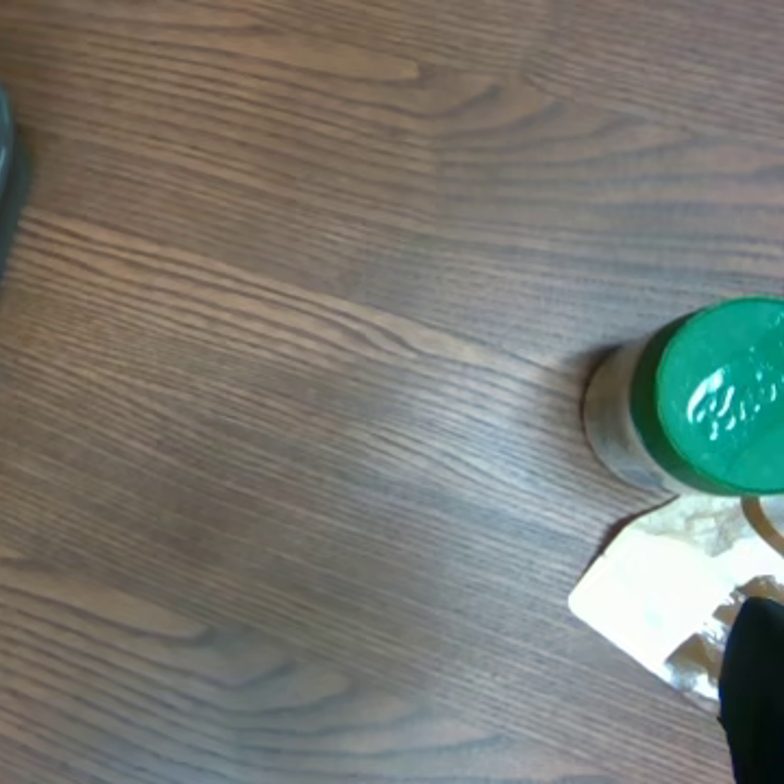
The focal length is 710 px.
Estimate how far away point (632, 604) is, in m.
0.297
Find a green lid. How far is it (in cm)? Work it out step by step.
Location: (748, 388)
Endpoints: (750, 299), (750, 493)
Apparent size = 493 - 299 = 194 px
Physical size: about 6.3 cm
Distance from the camera = focal length * physical size / apparent size = 710 * 6.3 / 194 = 23.1 cm
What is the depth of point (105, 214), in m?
0.349
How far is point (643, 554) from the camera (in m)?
0.297
